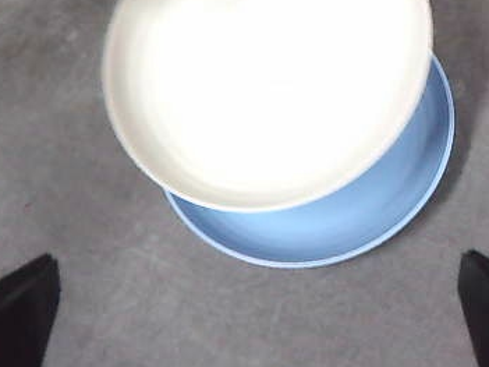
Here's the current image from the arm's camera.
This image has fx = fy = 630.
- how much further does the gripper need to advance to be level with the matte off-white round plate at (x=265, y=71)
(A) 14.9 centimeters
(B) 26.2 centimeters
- B
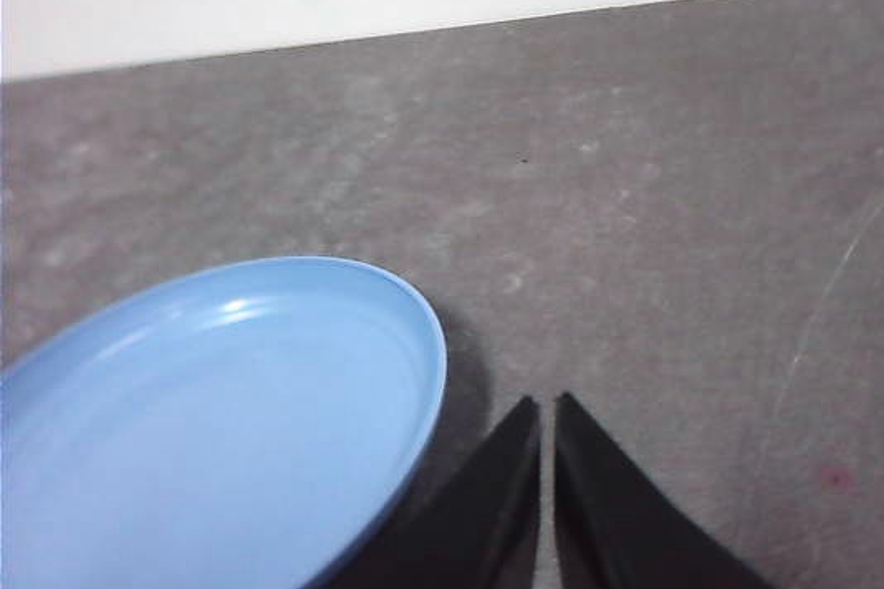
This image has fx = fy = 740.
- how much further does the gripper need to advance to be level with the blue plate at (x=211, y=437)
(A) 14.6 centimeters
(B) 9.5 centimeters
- A
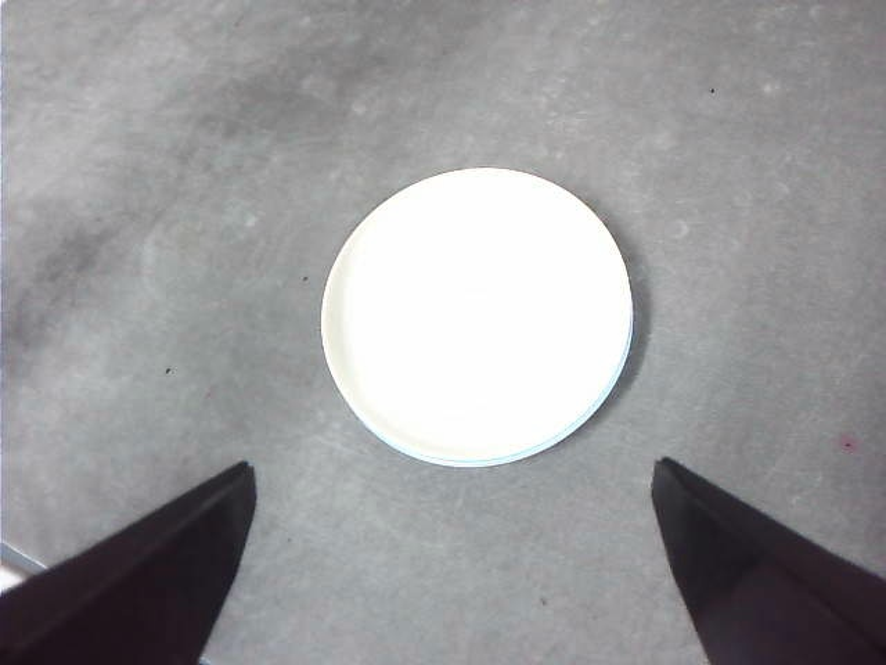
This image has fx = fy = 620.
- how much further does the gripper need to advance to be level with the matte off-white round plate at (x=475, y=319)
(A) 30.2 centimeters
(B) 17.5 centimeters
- A
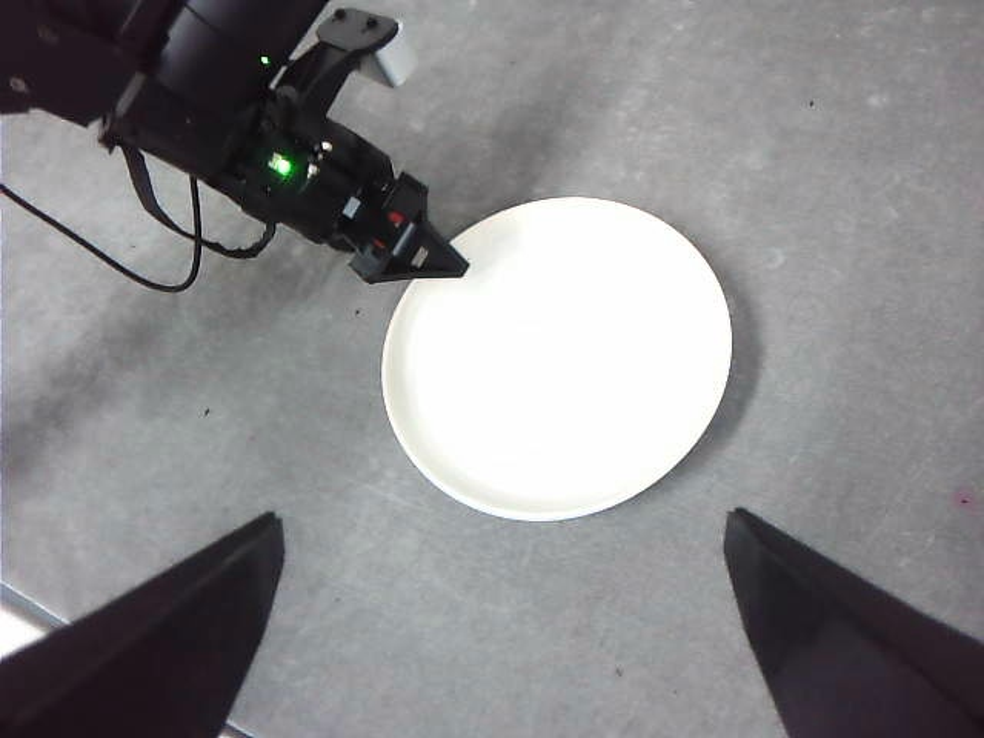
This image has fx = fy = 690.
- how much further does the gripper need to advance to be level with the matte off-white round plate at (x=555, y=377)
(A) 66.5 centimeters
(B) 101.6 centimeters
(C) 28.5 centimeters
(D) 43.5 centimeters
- C
